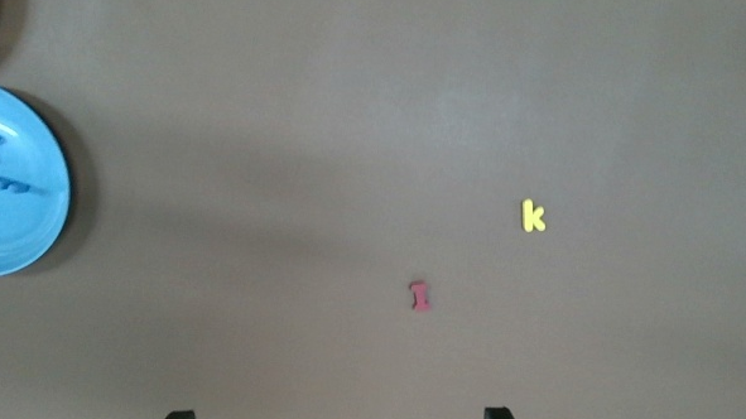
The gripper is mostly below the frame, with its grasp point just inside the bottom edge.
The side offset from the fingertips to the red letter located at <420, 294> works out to 0.066 metres right.
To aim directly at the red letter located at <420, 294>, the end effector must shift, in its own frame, down.
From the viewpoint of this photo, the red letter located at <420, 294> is 0.534 metres away.
